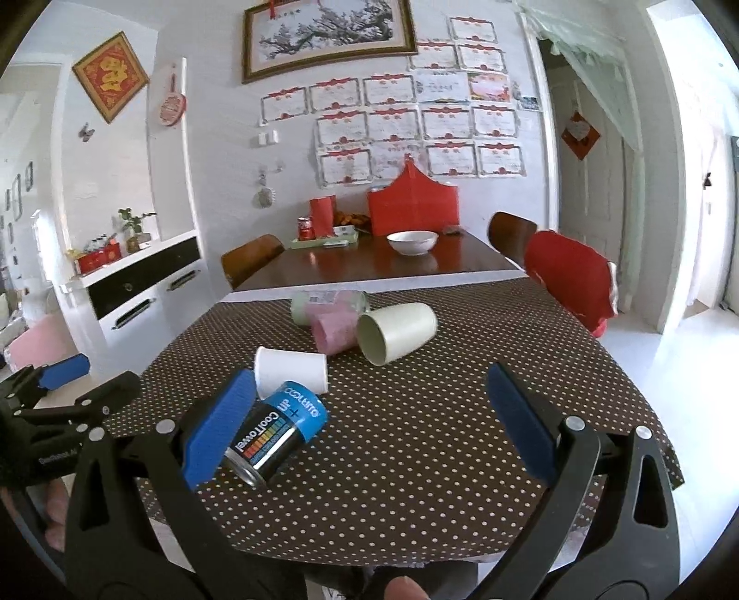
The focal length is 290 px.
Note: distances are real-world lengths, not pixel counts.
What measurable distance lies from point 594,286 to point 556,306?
0.428 feet

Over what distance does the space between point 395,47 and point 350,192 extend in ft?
2.810

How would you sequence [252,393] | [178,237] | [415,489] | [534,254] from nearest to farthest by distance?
[252,393], [415,489], [534,254], [178,237]

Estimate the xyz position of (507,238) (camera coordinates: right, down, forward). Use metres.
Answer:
(0.560, -0.189, 1.071)

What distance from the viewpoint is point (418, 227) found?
1260 millimetres

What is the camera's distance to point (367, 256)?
97.6cm

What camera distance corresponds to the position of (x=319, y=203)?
1300 mm

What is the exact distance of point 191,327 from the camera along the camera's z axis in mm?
561

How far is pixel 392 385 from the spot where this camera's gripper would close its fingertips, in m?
0.254

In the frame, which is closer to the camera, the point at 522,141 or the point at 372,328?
the point at 372,328

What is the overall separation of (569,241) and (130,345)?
1.705 m

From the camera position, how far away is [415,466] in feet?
0.774

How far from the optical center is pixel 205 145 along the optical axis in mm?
1332

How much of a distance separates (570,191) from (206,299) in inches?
114.60

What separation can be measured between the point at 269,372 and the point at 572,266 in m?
0.726

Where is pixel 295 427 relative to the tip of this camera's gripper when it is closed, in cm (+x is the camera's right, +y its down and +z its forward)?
(-7.5, 10.2, 11.6)

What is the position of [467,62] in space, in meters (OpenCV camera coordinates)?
(0.511, -1.189, 1.118)

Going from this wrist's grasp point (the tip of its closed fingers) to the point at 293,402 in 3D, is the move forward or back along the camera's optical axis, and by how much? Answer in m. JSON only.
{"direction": "forward", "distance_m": 0.132}

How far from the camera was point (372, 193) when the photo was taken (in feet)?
4.024

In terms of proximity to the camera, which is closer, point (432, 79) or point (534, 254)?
point (534, 254)

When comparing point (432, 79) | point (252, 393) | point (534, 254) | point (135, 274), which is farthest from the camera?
point (432, 79)

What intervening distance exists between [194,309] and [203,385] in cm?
132.2

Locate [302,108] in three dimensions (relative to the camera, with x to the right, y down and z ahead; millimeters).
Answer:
(-364, -925, 1264)

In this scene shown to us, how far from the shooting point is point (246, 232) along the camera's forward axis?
1516 millimetres

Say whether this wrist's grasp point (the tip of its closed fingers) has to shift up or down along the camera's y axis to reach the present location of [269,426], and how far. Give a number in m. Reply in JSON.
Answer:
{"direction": "down", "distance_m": 0.097}

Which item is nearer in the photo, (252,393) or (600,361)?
(252,393)

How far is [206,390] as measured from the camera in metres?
0.365
